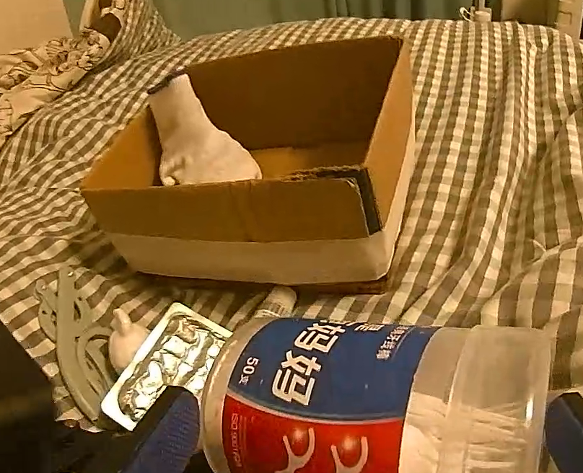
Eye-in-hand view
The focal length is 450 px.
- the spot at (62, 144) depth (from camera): 0.49 meters
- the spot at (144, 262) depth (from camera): 0.34 meters
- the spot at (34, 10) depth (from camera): 0.71 meters
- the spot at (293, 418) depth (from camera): 0.11 meters
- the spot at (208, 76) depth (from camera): 0.41 meters
